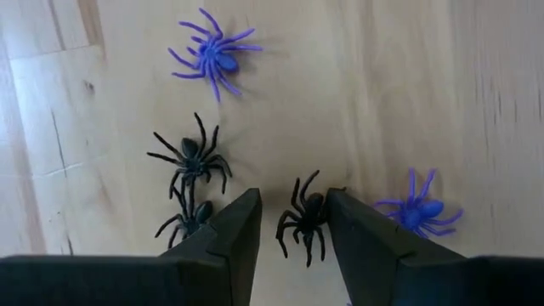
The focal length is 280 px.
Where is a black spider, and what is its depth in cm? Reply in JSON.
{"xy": [303, 222], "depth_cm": 9.7}
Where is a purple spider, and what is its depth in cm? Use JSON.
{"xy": [215, 52], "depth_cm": 9.3}
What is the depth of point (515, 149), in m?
0.090
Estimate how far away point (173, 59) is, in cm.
9.5
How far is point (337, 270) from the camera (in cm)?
9.9
